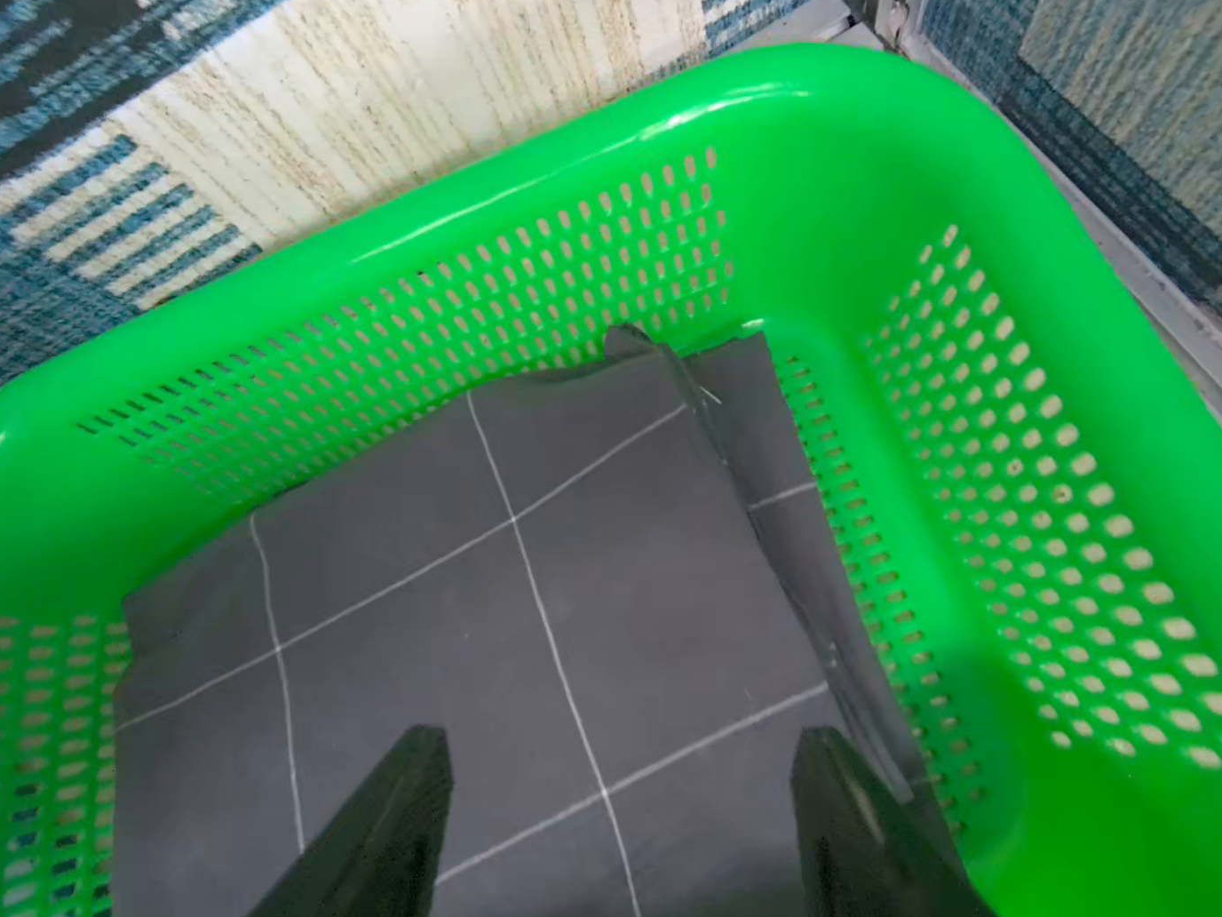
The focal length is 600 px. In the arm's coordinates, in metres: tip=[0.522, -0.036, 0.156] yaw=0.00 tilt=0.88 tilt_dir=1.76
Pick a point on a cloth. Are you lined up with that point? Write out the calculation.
Cloth: pixel (520, 584)
Where the gripper would land, going straight down: (695, 735)
Error right in the image ≈ -0.057 m
Error up in the image ≈ 0.043 m
Image right, in the arm's axes = (cos(yaw), sin(yaw)) = (cos(0.00), sin(0.00)) = (1.000, 0.000)
Image up, in the arm's axes = (-sin(yaw), cos(yaw)) = (0.000, 1.000)
Move = error right · image right + error up · image up = -0.057 · (1.000, 0.000) + 0.043 · (0.000, 1.000) = (-0.057, 0.043) m
Target = tip + move = (0.522, -0.036) + (-0.057, 0.043) = (0.465, 0.007) m
Length of the move = √((-0.057)² + 0.043²) = 0.071 m
Lined up (within 0.02 m)? 0.071 ≥ 0.02, so no
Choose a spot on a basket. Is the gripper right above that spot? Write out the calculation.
Basket: pixel (1202, 795)
Where the gripper would land, going straight down: (695, 735)
Error right in the image ≈ 0.116 m
Error up in the image ≈ -0.008 m
Image right, in the arm's axes = (cos(yaw), sin(yaw)) = (cos(0.00), sin(0.00)) = (1.000, 0.000)
Image up, in the arm's axes = (-sin(yaw), cos(yaw)) = (0.000, 1.000)
Move = error right · image right + error up · image up = 0.116 · (1.000, 0.000) + (-0.008) · (0.000, 1.000) = (0.116, -0.008) m
Target = tip + move = (0.522, -0.036) + (0.116, -0.008) = (0.638, -0.044) m
Length of the move = √(0.116² + (-0.008)²) = 0.116 m
Lined up (within 0.02 m)? 0.116 ≥ 0.02, so no
